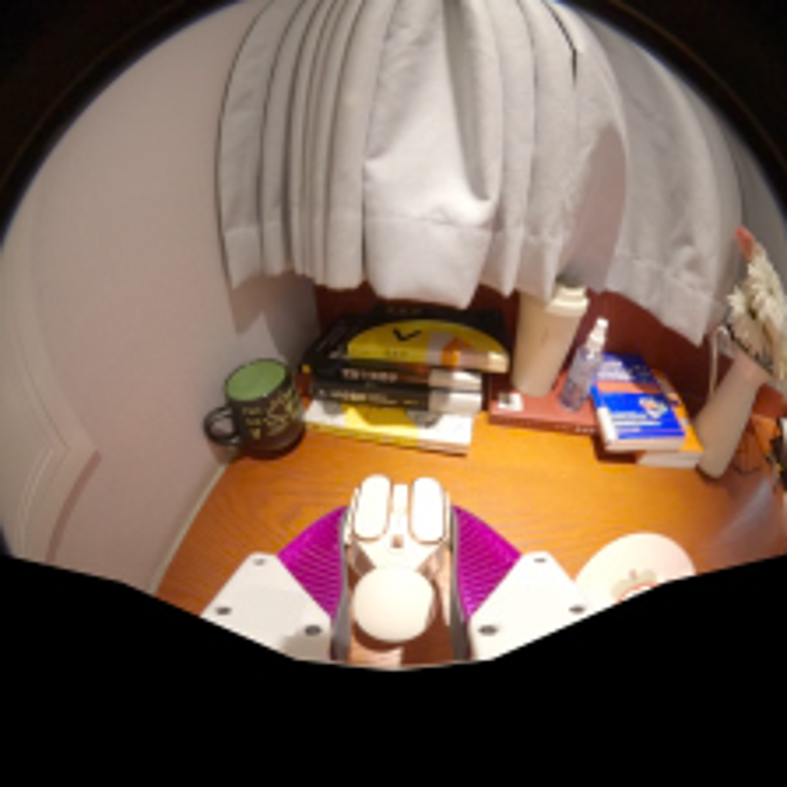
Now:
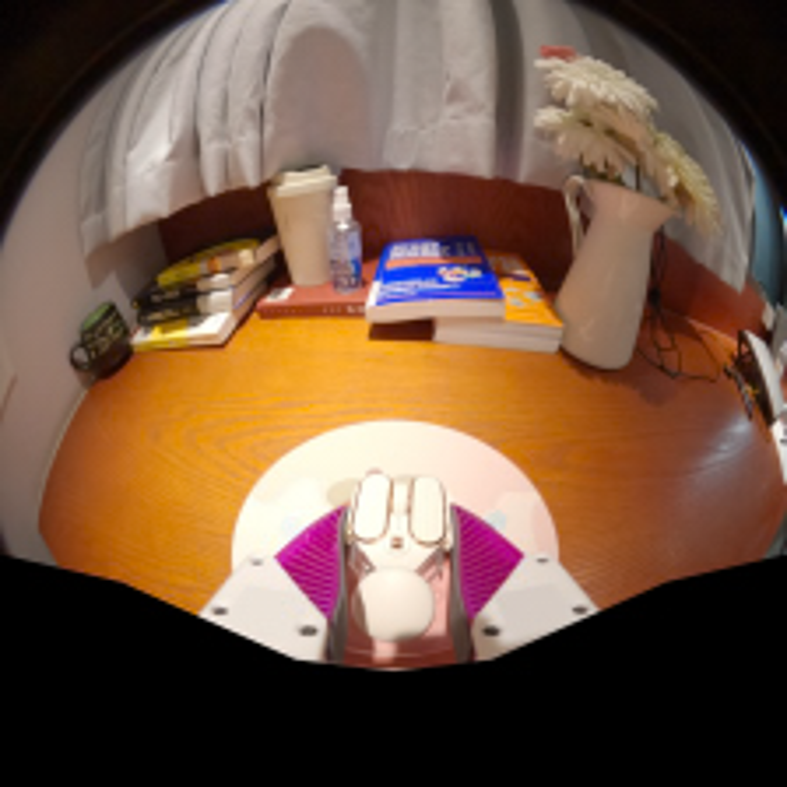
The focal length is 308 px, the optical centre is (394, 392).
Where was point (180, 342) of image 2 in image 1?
[402, 440]
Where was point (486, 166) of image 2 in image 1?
[699, 337]
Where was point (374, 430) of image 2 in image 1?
[627, 543]
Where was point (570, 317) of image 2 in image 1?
[706, 444]
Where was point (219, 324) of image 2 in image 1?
[466, 432]
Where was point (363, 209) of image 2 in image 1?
hidden
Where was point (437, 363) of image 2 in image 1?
[642, 484]
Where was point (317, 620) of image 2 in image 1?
on the gripper
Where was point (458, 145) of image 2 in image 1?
[687, 313]
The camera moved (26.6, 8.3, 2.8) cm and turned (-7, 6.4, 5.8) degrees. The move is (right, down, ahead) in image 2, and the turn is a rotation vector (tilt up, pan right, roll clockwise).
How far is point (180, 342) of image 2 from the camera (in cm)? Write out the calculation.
In image 1: (402, 440)
Lens distortion: too large to triangulate
Depth by eye ≈ 34.3 cm
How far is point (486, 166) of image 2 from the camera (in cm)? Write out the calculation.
In image 1: (699, 337)
Lens distortion: too large to triangulate
Depth by eye ≈ 23.0 cm
